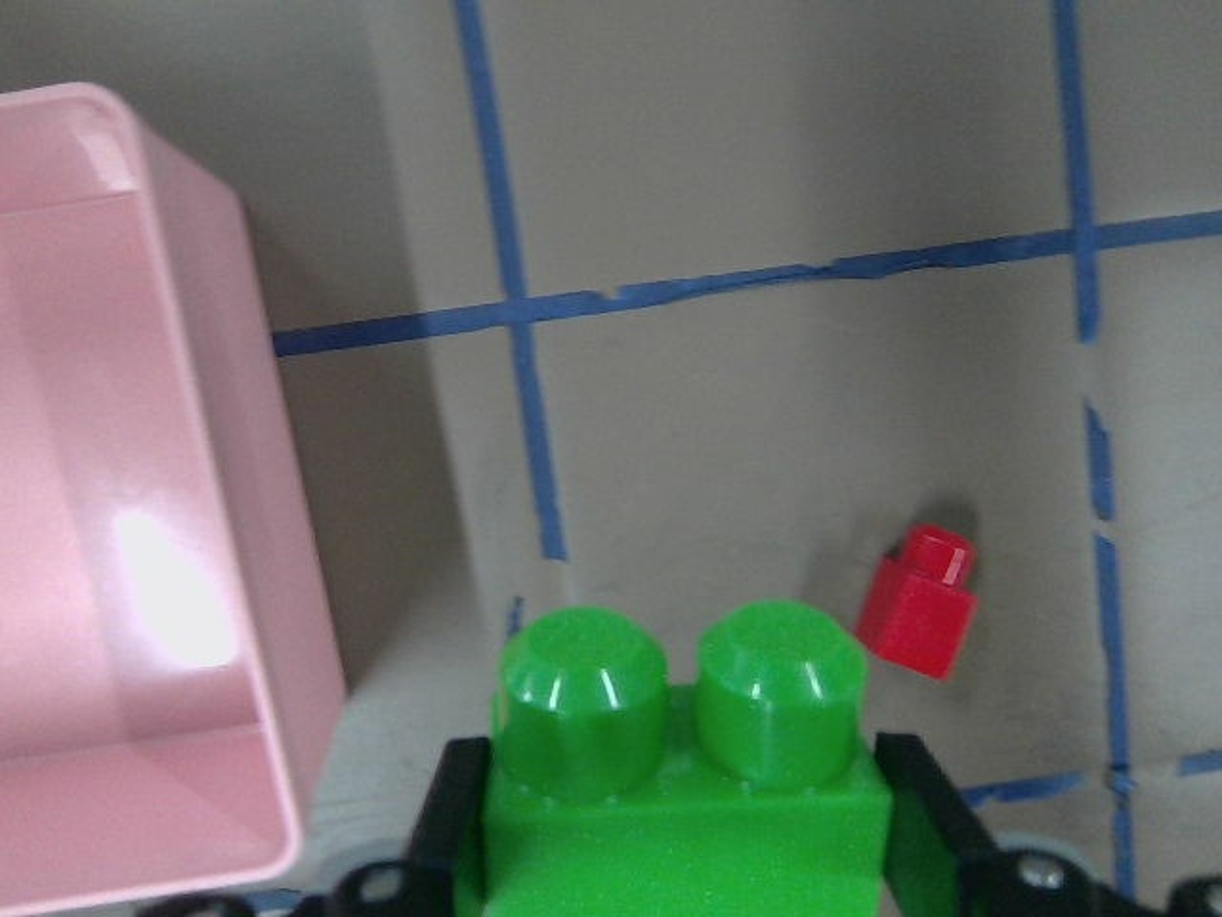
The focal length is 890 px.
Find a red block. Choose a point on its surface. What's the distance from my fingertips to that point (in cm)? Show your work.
Where the fingertips would meet: pixel (680, 778), depth ≈ 16.0 cm
Red block: pixel (919, 610), depth ≈ 36.4 cm
Forward = object depth - fingertip depth = 36.4 - 16.0 = 20.4 cm
Right of the fingertips ≈ 11.3 cm
Down from the fingertips ≈ 0.5 cm
Straight-line distance = √(forward² + right² + down²) = √(20.4² + 11.3² + 0.5²) = 23.3 cm
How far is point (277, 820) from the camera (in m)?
0.315
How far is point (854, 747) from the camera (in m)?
0.142
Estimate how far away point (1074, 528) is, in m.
0.380
